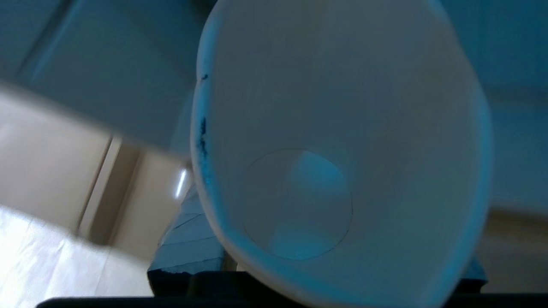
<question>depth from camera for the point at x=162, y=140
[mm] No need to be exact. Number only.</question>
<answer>238</answer>
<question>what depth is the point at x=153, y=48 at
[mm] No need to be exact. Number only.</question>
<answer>213</answer>
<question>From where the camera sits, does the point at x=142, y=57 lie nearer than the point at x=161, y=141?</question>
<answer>yes</answer>
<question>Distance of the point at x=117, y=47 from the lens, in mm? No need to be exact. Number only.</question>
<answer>187</answer>
